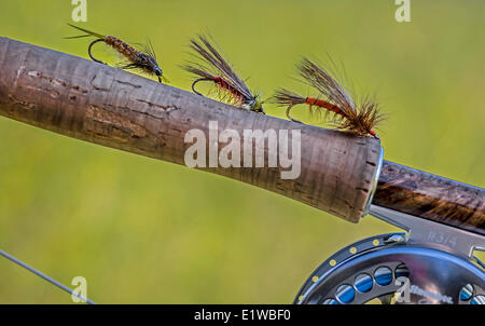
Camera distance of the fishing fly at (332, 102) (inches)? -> ~10.1 inches
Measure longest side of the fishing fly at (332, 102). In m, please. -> ~0.033 meters
